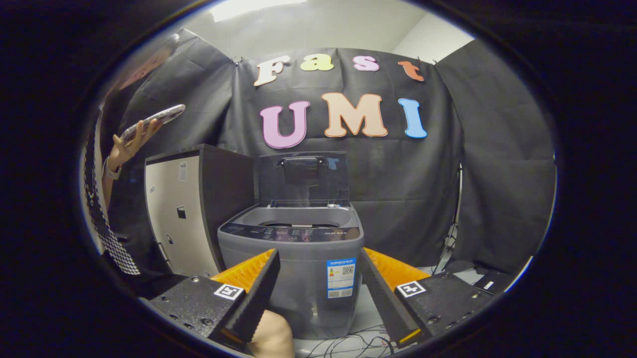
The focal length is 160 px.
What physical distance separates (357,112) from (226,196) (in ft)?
2.505

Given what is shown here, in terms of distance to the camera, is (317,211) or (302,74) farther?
(302,74)

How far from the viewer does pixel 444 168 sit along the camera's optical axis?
79.6 centimetres

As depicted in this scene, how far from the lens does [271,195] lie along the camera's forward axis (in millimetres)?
643

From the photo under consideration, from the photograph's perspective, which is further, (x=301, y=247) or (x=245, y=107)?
(x=245, y=107)

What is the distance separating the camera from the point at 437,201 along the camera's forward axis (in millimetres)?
812

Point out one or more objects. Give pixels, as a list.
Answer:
- floor (366, 313)

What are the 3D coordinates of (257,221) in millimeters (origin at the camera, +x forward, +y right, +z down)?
(585, -254, 158)

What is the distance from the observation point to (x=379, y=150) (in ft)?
2.623

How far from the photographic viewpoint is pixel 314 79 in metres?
0.798

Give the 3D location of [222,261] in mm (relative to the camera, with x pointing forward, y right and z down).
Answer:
(356, -289, 251)

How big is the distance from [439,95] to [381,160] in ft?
2.686

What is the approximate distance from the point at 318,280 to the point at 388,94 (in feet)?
3.520

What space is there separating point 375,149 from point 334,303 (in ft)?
2.594

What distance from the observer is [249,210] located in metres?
0.607

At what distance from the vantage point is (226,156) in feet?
1.450

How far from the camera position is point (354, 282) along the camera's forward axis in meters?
0.350
